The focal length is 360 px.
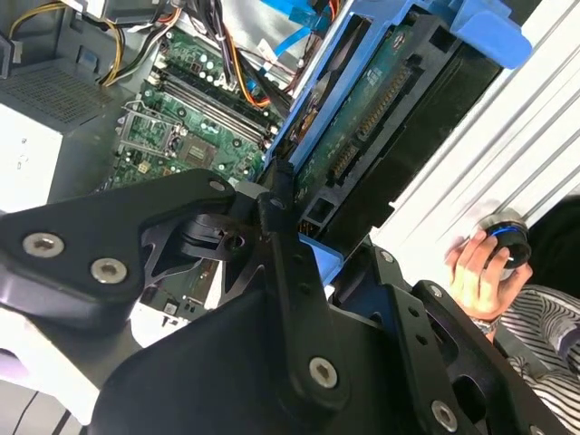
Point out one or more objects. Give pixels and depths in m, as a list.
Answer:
- disk (381, 110): 0.107 m

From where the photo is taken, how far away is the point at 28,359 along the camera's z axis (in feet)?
0.220

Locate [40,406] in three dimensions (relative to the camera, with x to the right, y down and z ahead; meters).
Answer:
(-0.876, 0.677, 1.252)

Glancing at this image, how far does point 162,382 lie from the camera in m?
0.059

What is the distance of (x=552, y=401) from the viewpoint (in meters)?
0.593

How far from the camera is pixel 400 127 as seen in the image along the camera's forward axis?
10.7 cm

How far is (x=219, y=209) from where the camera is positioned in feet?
0.378

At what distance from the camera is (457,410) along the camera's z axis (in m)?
0.072

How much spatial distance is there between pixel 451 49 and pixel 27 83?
385mm

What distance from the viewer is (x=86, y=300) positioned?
0.206 feet

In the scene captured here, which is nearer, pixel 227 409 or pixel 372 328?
pixel 227 409

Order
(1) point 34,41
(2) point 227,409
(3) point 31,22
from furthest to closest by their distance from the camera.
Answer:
(1) point 34,41 > (3) point 31,22 > (2) point 227,409

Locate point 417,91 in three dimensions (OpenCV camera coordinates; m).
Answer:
(0.037, -0.035, 0.102)

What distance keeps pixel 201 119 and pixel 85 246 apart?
0.390 metres

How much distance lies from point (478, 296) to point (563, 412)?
0.912 ft

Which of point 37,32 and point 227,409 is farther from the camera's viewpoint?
point 37,32

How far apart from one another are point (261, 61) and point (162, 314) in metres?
0.286

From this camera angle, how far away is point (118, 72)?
40.3 cm
